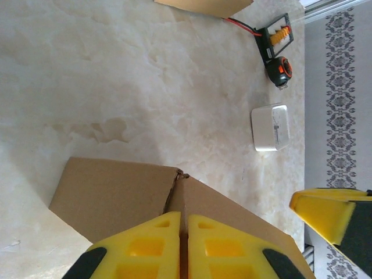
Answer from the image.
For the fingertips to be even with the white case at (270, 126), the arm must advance 325 mm.
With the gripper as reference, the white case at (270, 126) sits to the right.
